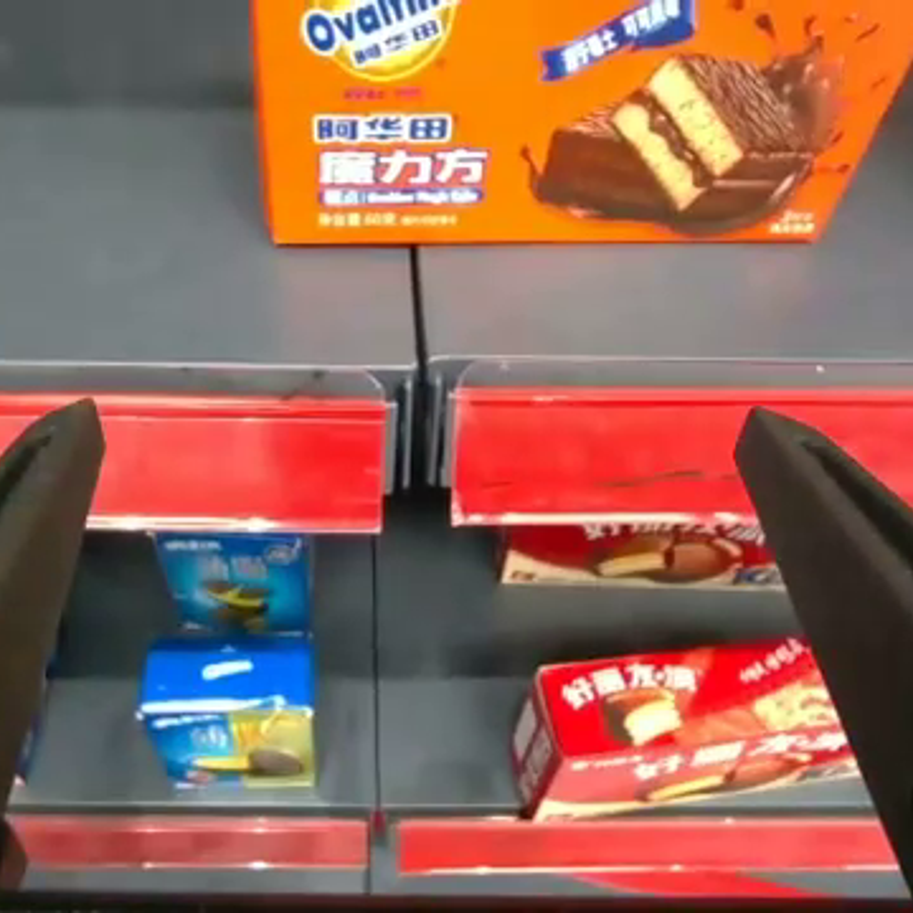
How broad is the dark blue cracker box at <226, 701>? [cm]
9.8cm

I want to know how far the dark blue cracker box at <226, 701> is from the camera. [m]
0.473m

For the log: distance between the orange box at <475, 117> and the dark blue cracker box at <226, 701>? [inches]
13.9in

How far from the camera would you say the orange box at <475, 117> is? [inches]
9.2in

